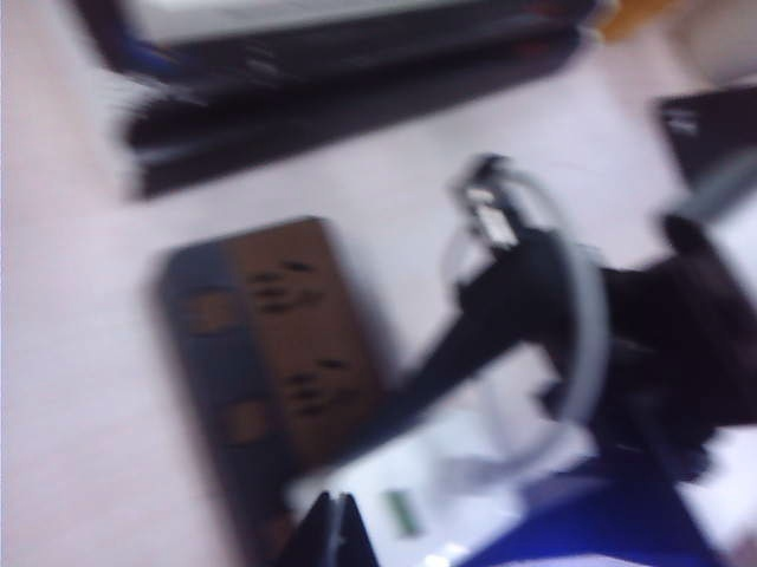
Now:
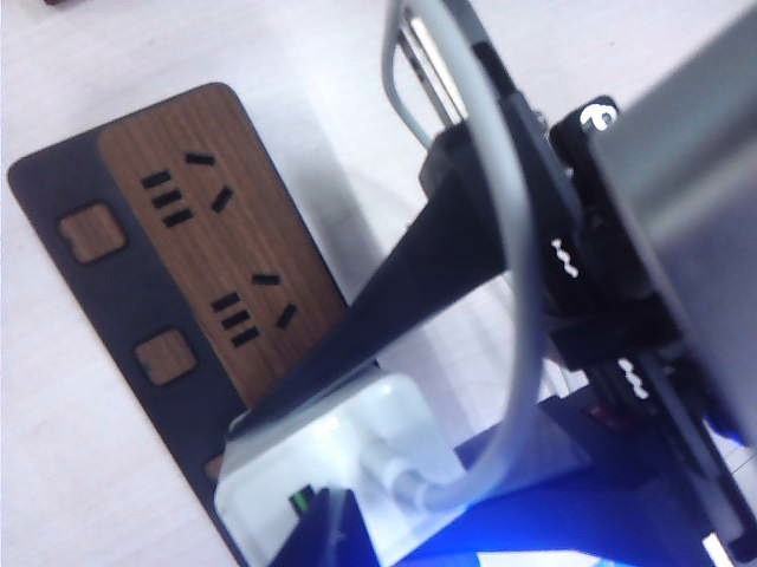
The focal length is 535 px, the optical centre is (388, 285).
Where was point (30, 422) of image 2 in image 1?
out of view
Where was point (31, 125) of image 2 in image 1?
[116, 329]
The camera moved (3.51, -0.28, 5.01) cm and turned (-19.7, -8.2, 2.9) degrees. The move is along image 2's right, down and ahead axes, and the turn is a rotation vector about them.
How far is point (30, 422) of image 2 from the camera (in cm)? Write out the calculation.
In image 1: out of view, so can't triangulate
Estimated depth ~ 17.2 cm
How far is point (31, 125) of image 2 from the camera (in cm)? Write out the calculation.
In image 1: (116, 329)
Lens distortion: small
Without the rotation = (116, 329) rotated by (19.7, 8.2, -2.9) degrees = (199, 156)
Parallax in x = 199 - 31 = 168 px
Pixels from centre = 199 - 388 = -189 px
Depth = (focal length * move right - pixels from centre * move ahead) / parallax = (535 * 3.51 - (-189) * 5.01) / 168 = (1877.85 - (-946.89)) / 168 = 2824.74 / 168 = 16.8 cm
